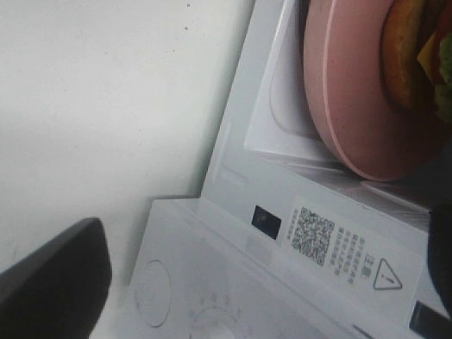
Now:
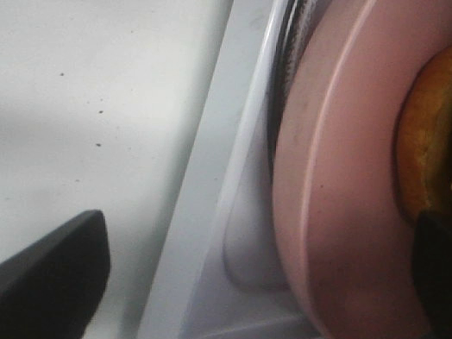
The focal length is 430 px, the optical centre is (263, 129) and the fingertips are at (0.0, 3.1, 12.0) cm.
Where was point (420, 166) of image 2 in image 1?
[398, 51]
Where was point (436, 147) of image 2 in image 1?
[408, 37]
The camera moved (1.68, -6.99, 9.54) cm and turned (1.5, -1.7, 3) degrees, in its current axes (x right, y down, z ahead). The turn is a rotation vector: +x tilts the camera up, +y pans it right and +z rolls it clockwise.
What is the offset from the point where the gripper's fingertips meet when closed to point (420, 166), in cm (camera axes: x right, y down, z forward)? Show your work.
In image 1: (398, 51)
Lens distortion: small
With the camera's turn undone = (398, 51) rotated by (-1.5, 1.7, -3) degrees = (407, 55)
Parallax in y = 55 - 166 = -111 px
Pixels from centre = 55 - 129 = -74 px
Depth = (focal length · move down - pixels from centre · move ahead) / parallax = (430 · (-6.99) - (-74) · 9.54) / (-111) = (-3005.7 - (-705.96)) / (-111) = -2299.74 / (-111) = 20.7 cm
Right of the camera = (x - centre x) · depth / focal length = (420 - 263) · 20.7 / 430 = 7.6 cm
Down from the camera = (y - centre y) · depth / focal length = (166 - 129) · 20.7 / 430 = 1.8 cm
Offset = (right, down, depth) - fingertips = (7.6, 1.8, 20.7) - (0.0, 3.1, 12.0) = (7.6, -1.3, 8.7) cm
Between the fingers? no
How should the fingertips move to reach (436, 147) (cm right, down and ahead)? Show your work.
In image 1: (408, 37)
Lens distortion: small
With the camera's turn undone = (408, 37) rotated by (-1.5, 1.7, -3) degrees = (417, 40)
Parallax in y = 40 - 147 = -107 px
Pixels from centre = 40 - 129 = -89 px
Depth = (focal length · move down - pixels from centre · move ahead) / parallax = (430 · (-6.99) - (-89) · 9.54) / (-107) = (-3005.7 - (-849.06)) / (-107) = -2156.64 / (-107) = 20.2 cm
Right of the camera = (x - centre x) · depth / focal length = (436 - 263) · 20.2 / 430 = 8.1 cm
Down from the camera = (y - centre y) · depth / focal length = (147 - 129) · 20.2 / 430 = 0.8 cm
Offset = (right, down, depth) - fingertips = (8.1, 0.8, 20.2) - (0.0, 3.1, 12.0) = (8.1, -2.3, 8.2) cm
Between the fingers? no
